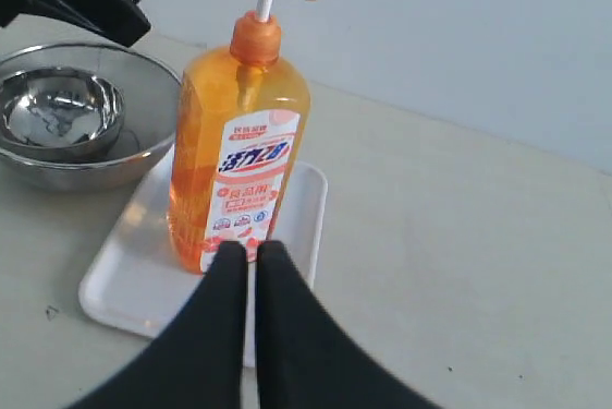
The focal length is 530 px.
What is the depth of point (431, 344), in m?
0.484
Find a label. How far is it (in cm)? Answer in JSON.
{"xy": [259, 137], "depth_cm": 40.4}
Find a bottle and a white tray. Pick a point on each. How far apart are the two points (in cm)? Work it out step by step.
Bottle: at (245, 97), depth ≈ 38.2 cm
White tray: at (136, 287), depth ≈ 47.9 cm
Gap in the image plane ≈ 19.0 cm
Depth gap = 47.9 - 38.2 = 9.7 cm
Distance = √(gap in the image plane² + depth gap²) = √(19.0² + 9.7²) = 21.3 cm
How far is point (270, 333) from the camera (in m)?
0.085
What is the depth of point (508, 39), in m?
0.702
